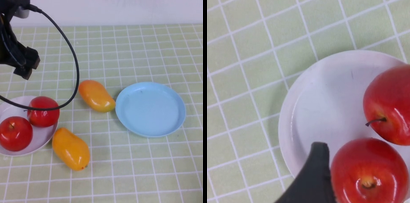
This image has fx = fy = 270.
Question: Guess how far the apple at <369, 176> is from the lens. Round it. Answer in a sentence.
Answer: In this image, the depth of the apple at <369, 176> is roughly 10 inches.

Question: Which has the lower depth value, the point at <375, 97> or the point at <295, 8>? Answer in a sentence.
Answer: Between the point at <295, 8> and the point at <375, 97>, the nearer to the camera turns out to be the point at <375, 97>.

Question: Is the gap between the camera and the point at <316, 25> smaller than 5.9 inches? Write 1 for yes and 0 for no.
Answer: 0

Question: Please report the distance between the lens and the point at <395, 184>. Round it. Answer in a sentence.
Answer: The distance from the camera to the point at <395, 184> is 10 inches.

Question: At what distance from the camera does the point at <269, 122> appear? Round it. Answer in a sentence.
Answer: The camera sees the point at <269, 122> at a depth of 14 inches.

